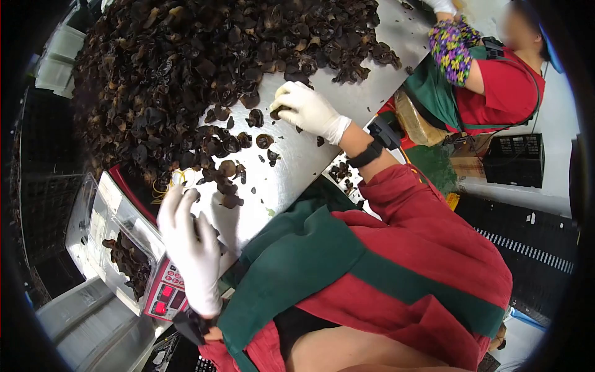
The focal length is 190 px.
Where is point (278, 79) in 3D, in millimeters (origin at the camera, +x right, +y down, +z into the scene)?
(-34, -223, 372)

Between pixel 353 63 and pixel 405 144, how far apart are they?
0.678 meters

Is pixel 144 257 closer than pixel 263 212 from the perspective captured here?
Yes

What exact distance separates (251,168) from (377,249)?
27.7cm

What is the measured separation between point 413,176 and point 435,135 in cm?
58.9

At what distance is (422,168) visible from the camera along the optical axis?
1.373 metres

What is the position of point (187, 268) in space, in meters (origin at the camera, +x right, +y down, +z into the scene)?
(-0.142, 0.115, 0.207)

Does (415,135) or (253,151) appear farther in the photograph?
(415,135)

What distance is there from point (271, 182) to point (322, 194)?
0.358 ft

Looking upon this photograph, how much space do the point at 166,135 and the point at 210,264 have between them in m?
0.267

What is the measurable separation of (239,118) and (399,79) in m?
0.421

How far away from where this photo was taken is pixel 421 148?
1342mm

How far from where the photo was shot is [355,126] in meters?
0.319

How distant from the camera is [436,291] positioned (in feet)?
0.378

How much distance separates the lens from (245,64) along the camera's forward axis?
0.332m

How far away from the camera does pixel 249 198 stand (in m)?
0.375

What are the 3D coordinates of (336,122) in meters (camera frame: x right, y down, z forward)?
(0.071, -0.102, 0.310)

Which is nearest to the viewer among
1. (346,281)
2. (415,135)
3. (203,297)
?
(346,281)

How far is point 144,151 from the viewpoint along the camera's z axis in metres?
0.292

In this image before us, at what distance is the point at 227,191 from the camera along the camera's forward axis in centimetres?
36.0

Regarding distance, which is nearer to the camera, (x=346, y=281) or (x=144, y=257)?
(x=346, y=281)

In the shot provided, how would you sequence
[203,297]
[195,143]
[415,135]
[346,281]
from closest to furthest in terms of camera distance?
[346,281] → [203,297] → [195,143] → [415,135]

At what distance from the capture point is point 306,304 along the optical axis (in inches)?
6.46
